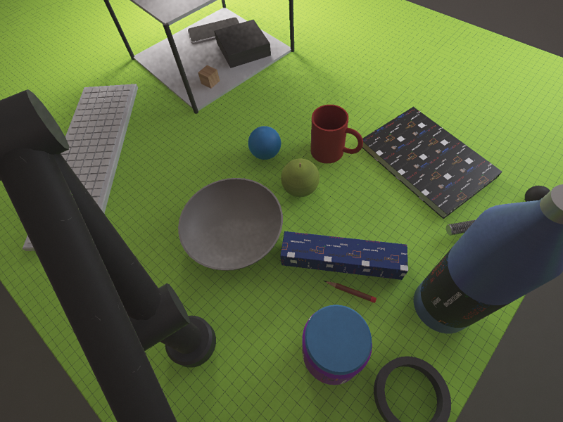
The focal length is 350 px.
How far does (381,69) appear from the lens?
2.778 feet

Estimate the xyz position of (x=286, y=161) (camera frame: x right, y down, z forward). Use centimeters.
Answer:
(1.1, -10.2, 71.8)

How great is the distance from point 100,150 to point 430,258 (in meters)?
0.686

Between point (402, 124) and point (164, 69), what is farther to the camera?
point (164, 69)

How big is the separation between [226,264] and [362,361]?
10.79 inches

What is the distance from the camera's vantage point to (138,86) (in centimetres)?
86.5

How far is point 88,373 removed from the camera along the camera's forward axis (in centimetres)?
53.0

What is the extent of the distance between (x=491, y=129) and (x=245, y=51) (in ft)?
1.918

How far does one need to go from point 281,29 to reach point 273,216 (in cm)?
60.1

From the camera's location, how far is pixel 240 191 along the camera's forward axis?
65.8 centimetres

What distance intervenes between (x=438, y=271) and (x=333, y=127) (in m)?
0.369

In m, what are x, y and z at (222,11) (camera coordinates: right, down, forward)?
(-0.171, -0.574, 1.003)

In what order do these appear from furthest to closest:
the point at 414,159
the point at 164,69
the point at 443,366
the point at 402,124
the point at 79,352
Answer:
the point at 164,69 > the point at 402,124 > the point at 414,159 > the point at 79,352 > the point at 443,366

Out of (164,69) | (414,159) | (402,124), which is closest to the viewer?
(414,159)

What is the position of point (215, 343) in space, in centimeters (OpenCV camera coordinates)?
(-10.1, 20.4, 53.7)

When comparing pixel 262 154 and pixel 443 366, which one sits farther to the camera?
pixel 262 154

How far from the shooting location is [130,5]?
1060 mm

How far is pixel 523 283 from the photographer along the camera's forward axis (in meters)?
0.337

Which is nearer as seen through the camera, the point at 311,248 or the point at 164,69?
the point at 311,248

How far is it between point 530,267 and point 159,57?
923mm

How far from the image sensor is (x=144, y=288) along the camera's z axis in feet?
1.200

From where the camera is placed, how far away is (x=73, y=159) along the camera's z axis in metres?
0.731

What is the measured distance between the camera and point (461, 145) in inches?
27.24
